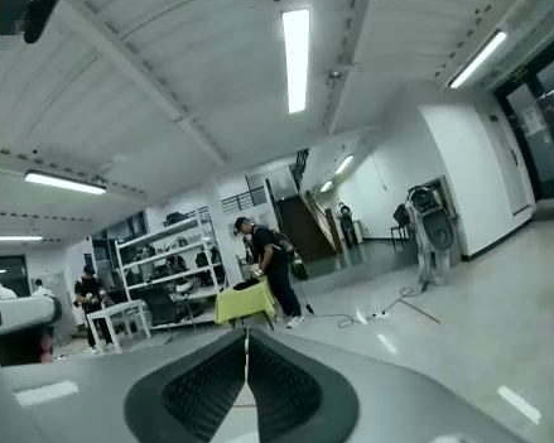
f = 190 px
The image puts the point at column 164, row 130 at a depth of 219 cm.
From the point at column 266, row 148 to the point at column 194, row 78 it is 201 cm.
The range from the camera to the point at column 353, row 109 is 308 cm.
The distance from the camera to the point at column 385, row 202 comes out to 431 cm.
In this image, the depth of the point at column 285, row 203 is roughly 594 cm.
